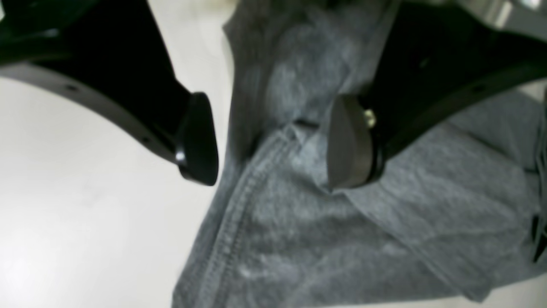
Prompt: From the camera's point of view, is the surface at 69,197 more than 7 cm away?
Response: yep

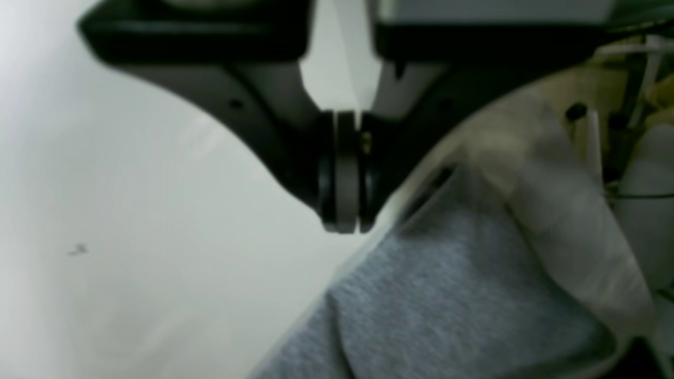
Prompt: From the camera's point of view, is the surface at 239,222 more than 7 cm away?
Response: yep

